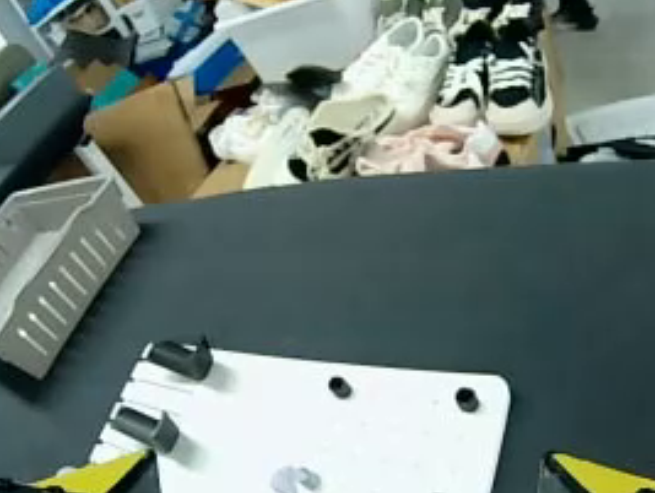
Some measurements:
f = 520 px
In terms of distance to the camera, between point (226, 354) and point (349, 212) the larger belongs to point (349, 212).
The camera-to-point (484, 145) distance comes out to 69.6cm.
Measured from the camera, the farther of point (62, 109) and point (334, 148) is point (62, 109).
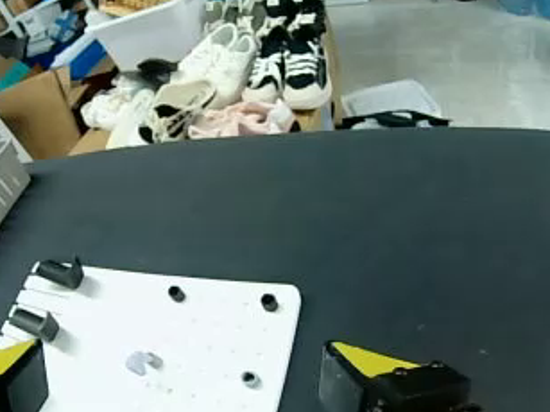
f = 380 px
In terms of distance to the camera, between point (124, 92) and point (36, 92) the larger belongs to point (36, 92).
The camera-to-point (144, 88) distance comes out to 99.5cm.
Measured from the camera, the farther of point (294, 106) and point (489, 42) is point (489, 42).
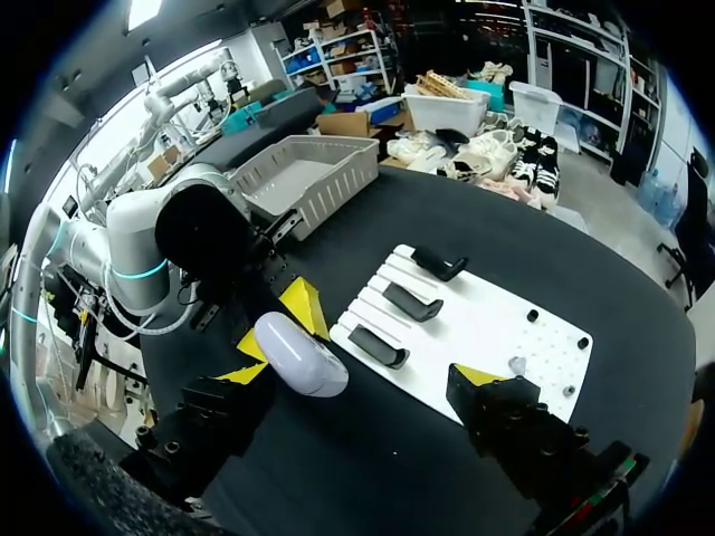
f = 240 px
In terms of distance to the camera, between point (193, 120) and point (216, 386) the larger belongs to point (193, 120).
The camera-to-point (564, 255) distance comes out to 25.2cm.
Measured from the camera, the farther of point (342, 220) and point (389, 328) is point (342, 220).
